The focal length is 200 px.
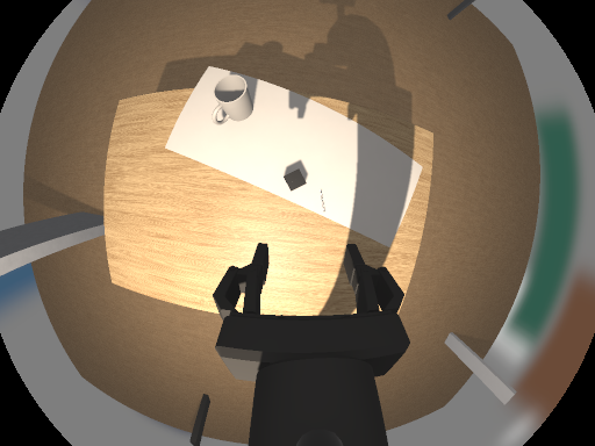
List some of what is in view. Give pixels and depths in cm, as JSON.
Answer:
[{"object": "cube", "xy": [294, 179], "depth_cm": 42.9}, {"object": "mug", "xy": [231, 92], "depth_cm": 37.6}]

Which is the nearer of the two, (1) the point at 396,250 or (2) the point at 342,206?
(2) the point at 342,206

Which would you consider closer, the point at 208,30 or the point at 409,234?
the point at 409,234

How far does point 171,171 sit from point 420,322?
2248mm

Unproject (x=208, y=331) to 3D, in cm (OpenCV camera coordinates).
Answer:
(-74.7, 91.3, 136.9)

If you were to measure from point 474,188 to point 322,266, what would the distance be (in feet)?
6.38

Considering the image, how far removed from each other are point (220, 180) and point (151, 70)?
162.9 cm

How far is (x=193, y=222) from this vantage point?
0.46 meters

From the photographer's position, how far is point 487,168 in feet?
4.44

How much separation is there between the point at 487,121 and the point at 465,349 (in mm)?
2610

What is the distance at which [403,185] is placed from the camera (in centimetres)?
49.2

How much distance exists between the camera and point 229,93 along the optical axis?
37.6cm

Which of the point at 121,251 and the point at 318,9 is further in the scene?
the point at 318,9

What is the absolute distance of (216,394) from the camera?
5.035 feet

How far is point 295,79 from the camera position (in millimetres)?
1109

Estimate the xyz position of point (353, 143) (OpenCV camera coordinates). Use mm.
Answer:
(144, -203, 462)

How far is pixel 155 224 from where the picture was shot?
451 mm

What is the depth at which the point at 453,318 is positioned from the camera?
1633 mm
